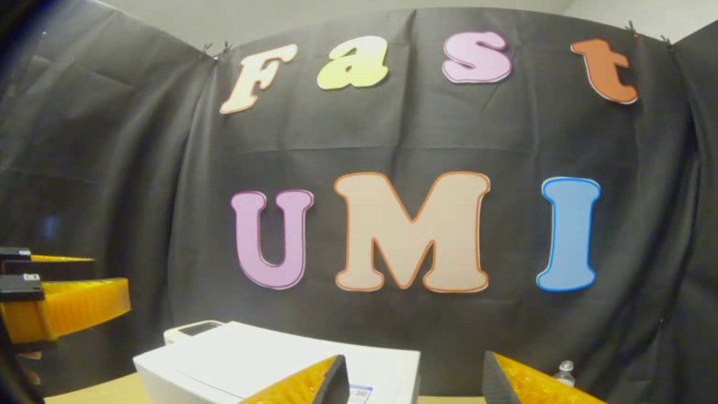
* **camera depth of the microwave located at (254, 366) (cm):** 36.1
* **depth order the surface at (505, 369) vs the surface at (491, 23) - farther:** surface at (491, 23)
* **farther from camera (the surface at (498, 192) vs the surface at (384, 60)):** surface at (384, 60)
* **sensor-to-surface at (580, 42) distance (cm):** 58.7
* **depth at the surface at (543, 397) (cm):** 7.5
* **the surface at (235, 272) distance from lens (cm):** 84.8
